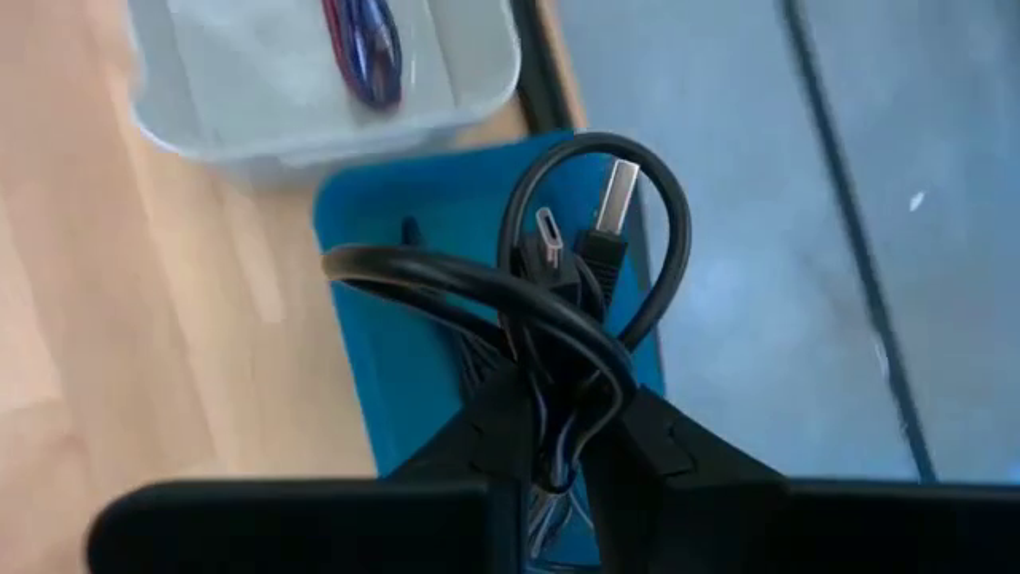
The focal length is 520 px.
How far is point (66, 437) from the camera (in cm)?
22.0
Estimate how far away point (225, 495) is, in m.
0.033
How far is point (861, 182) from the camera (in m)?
1.483
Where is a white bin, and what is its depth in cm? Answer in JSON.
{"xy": [235, 109], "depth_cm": 24.7}
